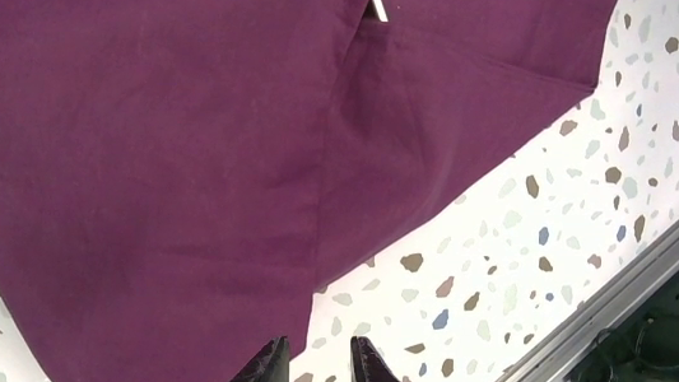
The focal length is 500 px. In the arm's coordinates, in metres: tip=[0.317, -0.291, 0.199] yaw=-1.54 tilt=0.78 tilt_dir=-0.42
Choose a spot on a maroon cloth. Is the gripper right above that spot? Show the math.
Maroon cloth: at (180, 138)
Spot straight below the gripper: (231, 268)
Offset right in the image ≈ -0.023 m
Offset up in the image ≈ 0.070 m
Image right, in the arm's axes = (cos(yaw), sin(yaw)) = (cos(-1.54), sin(-1.54)) = (0.031, -1.000)
Image up, in the arm's axes = (-sin(yaw), cos(yaw)) = (1.000, 0.031)
Move = offset right × image right + offset up × image up = -0.023 × (0.031, -1.000) + 0.070 × (1.000, 0.031) = (0.069, 0.025) m
Target = tip + move = (0.317, -0.291) + (0.069, 0.025) = (0.386, -0.266) m
Length of the move = √(0.069² + 0.025²) = 0.073 m
Lined up (within 0.02 m)? 0.073 ≥ 0.02, so no
